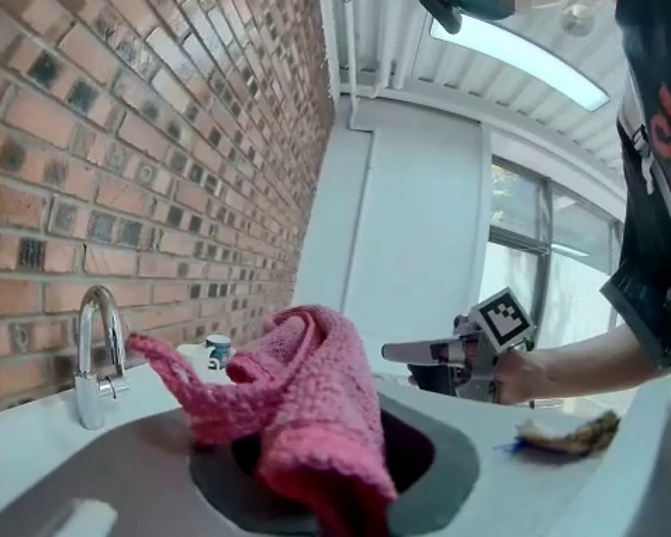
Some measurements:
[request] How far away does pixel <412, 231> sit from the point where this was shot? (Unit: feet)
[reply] 4.9
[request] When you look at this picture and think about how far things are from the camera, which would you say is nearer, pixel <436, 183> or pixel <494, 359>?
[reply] pixel <494, 359>
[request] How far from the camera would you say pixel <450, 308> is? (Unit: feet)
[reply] 4.7
